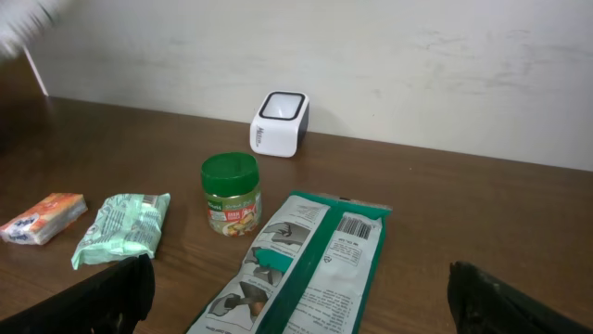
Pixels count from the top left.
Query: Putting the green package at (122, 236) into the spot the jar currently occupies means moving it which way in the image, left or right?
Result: Right
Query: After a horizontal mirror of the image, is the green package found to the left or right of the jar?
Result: Right
